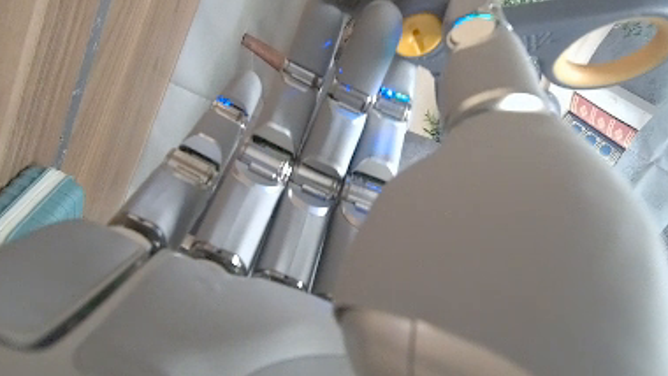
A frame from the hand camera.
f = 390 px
Report the depth value at point (25,159). Roughly is fine.
=> Maybe 13 in.
Where along the depth axis is point (87,199), counting from the camera? Roughly is fine.
=> 20 in.
Point (2,180) is how far from the camera? Roughly is fine.
=> 12 in.
Depth of point (39,104) from the viewer? Roughly is fine.
=> 12 in or so.
Depth to point (29,123), please. Roughly is fine.
=> Around 12 in.
Point (87,199) and point (2,180): distance? Roughly is fine.
=> The distance is about 8 in.
Estimate the distance between the camera and point (7,2). Roughly is fine.
=> Point (7,2) sits about 9 in away.
I need to know if point (2,11) is closer than 15 in to the camera. True or false?
=> true
